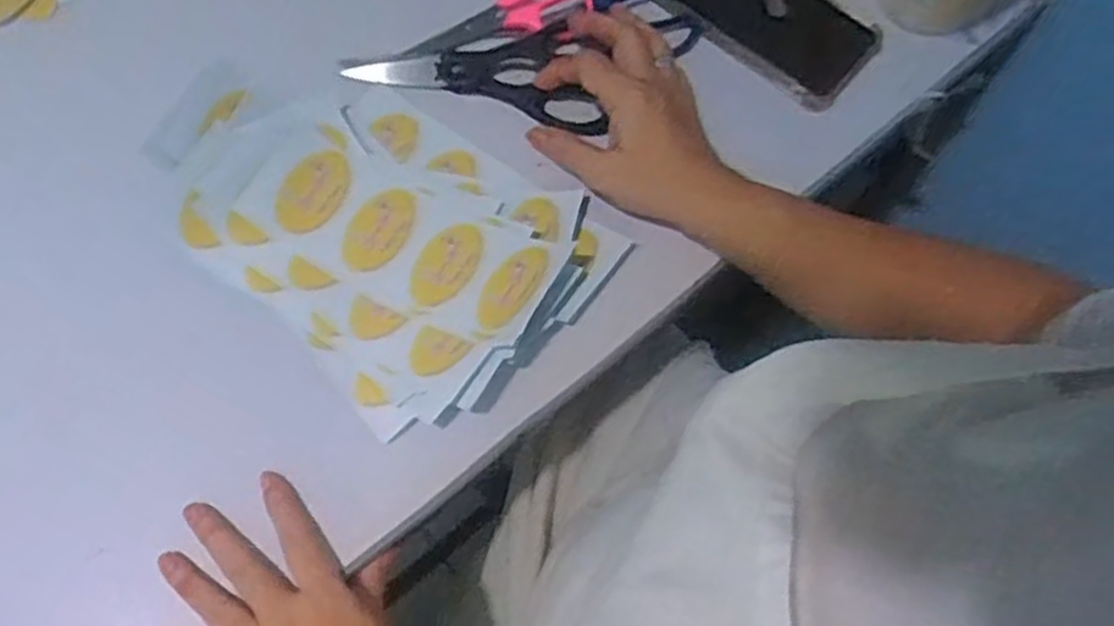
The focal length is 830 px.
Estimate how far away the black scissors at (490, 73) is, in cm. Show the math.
Opposite edges: (342, 66), (607, 128)
Actual size across the view ≈ 18.4 cm
Size in the image = √((607 - 342)² + (128 - 66)²) = 272 px
Distance = focal length · actual size / size in the image = 830 · 18.4 / 272 = 56.1 cm
